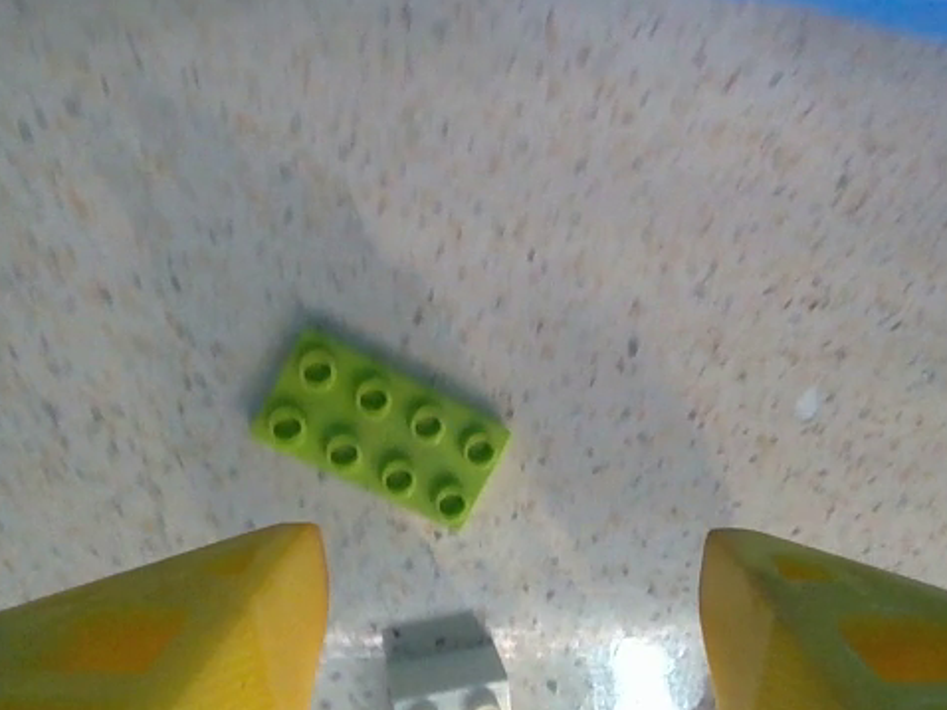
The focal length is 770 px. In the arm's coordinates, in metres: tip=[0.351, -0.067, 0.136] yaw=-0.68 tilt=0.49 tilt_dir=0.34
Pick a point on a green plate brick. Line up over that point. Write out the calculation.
Green plate brick: at (345, 413)
Going straight down, the gripper lands at: (399, 389)
Gap right in the image ≈ -0.013 m
Gap up in the image ≈ -0.006 m
Image right, in the arm's axes = (cos(yaw), sin(yaw)) = (cos(-0.68), sin(-0.68)) = (0.778, -0.629)
Image up, in the arm's axes = (-sin(yaw), cos(yaw)) = (0.629, 0.778)
Move = gap right · image right + gap up · image up = -0.013 · (0.778, -0.629) + (-0.006) · (0.629, 0.778) = (-0.014, 0.004) m
Goal = tip + move = (0.351, -0.067) + (-0.014, 0.004) = (0.337, -0.063) m
Length of the move = √((-0.014)² + 0.004²) = 0.015 m
Lined up already (within 0.02 m)? 0.015 < 0.02, so yes
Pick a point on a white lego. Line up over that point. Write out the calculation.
White lego: at (450, 697)
Going straight down, the gripper lands at: (399, 389)
Gap right in the image ≈ 0.013 m
Gap up in the image ≈ -0.082 m
Image right, in the arm's axes = (cos(yaw), sin(yaw)) = (cos(-0.68), sin(-0.68)) = (0.778, -0.629)
Image up, in the arm's axes = (-sin(yaw), cos(yaw)) = (0.629, 0.778)
Move = gap right · image right + gap up · image up = 0.013 · (0.778, -0.629) + (-0.082) · (0.629, 0.778) = (-0.041, -0.072) m
Goal = tip + move = (0.351, -0.067) + (-0.041, -0.072) = (0.310, -0.139) m
Length of the move = √((-0.041)² + (-0.072)²) = 0.083 m
Lined up already (within 0.02 m)? 0.083 ≥ 0.02, so no
